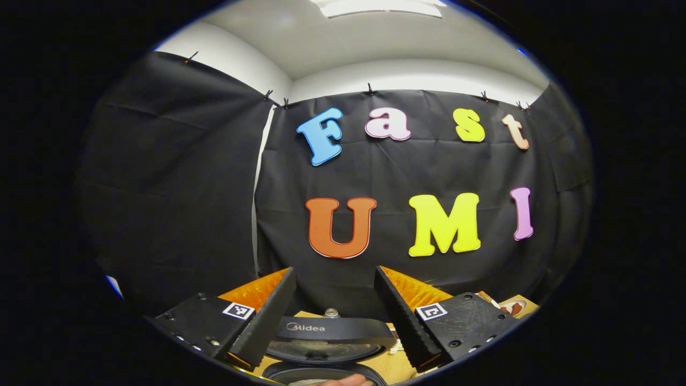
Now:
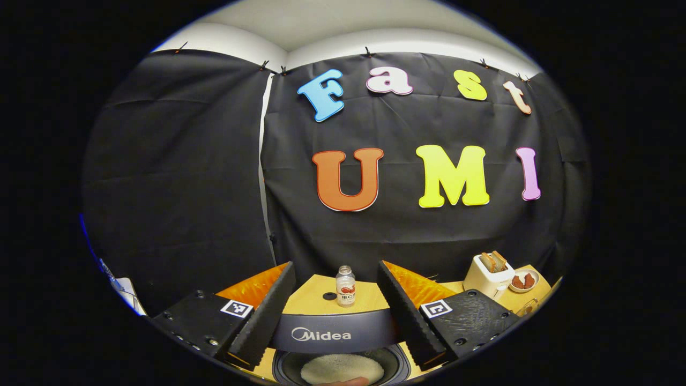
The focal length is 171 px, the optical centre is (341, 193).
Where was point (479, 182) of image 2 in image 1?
[471, 229]
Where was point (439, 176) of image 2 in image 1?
[430, 225]
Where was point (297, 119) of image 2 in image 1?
[293, 160]
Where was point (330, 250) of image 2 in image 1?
[318, 292]
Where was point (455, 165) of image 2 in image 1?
[448, 214]
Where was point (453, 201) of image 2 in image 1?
[443, 249]
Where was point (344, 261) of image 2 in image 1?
[331, 303]
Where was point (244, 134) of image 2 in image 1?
[241, 169]
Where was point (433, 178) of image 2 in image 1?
[425, 228]
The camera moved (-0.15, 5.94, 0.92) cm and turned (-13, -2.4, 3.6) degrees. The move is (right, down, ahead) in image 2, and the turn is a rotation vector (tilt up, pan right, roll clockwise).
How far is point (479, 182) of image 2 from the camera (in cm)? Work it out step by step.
In image 1: (471, 229)
Lens distortion: too large to triangulate
Depth ~ 53.3 cm
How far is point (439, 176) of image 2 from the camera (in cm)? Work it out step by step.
In image 1: (430, 225)
Lens distortion: too large to triangulate
Depth ~ 58.9 cm
